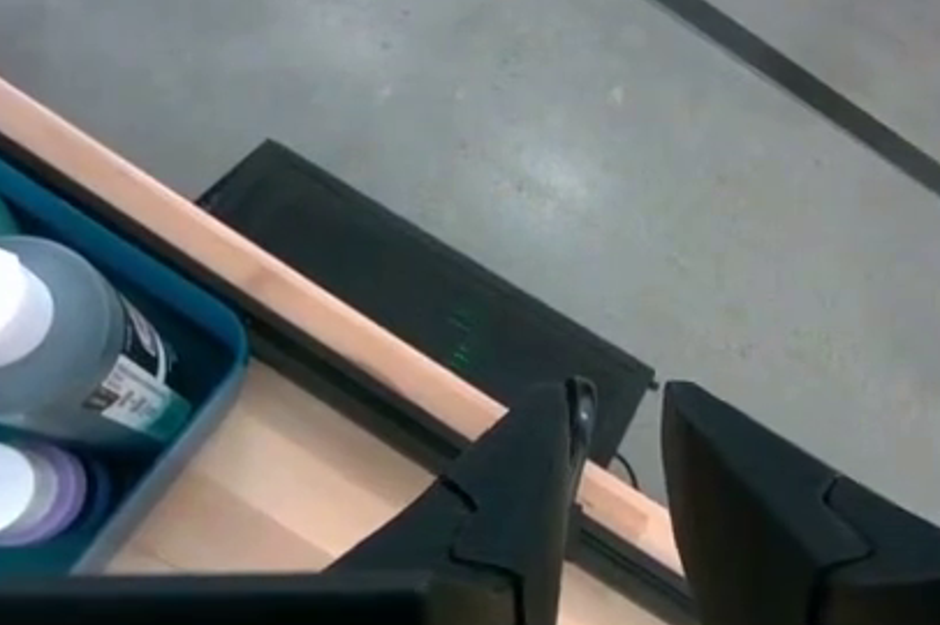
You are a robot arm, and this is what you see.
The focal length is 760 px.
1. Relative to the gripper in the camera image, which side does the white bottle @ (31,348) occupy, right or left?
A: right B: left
B
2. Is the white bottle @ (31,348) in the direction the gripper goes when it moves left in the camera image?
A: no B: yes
B
